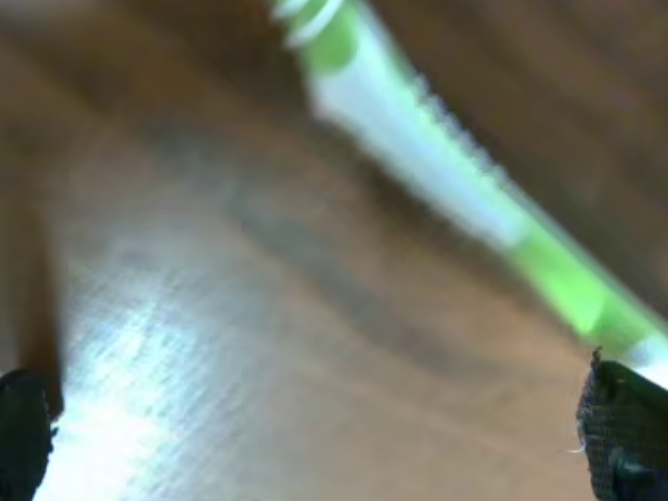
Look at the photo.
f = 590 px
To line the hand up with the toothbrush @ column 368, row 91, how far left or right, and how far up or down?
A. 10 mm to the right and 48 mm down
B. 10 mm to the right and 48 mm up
B
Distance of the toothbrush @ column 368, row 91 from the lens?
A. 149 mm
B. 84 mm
B
